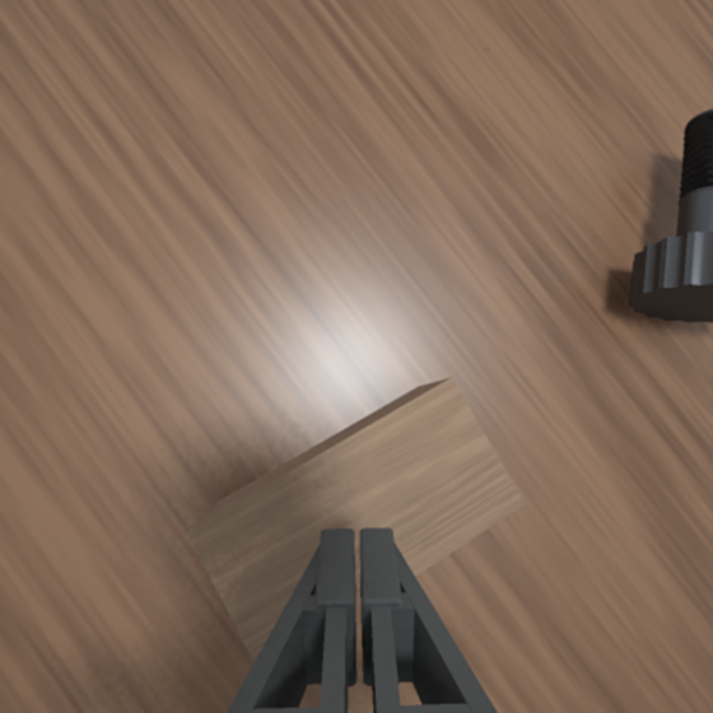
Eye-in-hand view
- If you measured from the camera, would pixel (150, 64) or the block seen at (357, 485) be closer? Tell me briefly.
- Pretty sure it's the block seen at (357, 485).
- Distance from camera: which is greater, pixel (565, 180) or pixel (122, 409)? Tell me briefly.
- Pixel (565, 180) lies farther out.
- What's the distance to pixel (322, 430) from the camera position? (Unit: millimetres) Tell me briefly.
- 176 millimeters from the camera.
